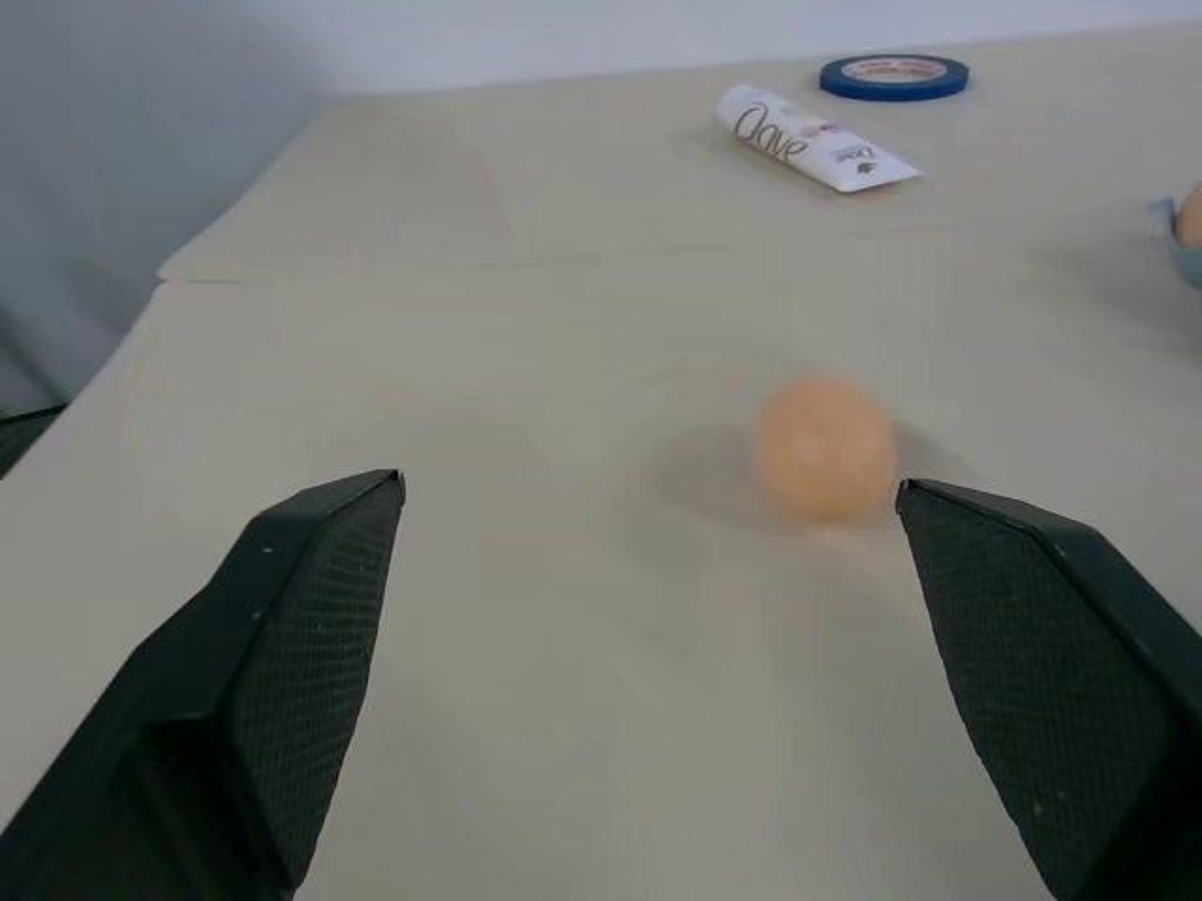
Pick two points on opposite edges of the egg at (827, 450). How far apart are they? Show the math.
Physical size ≈ 4.0 cm
Edge pixels: (755, 450), (896, 450)
Size in the image = 896 - 755 = 141 px
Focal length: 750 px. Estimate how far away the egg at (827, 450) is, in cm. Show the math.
Depth = focal length × physical size / size in the image = 750 × 4.0 / 141 = 21.3 cm
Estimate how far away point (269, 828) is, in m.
0.06
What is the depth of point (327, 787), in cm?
7.5
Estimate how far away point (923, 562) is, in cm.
9.8
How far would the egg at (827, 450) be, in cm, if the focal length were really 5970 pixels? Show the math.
Depth = focal length × physical size / size in the image = 5970 × 4.0 / 141 = 169.4 cm
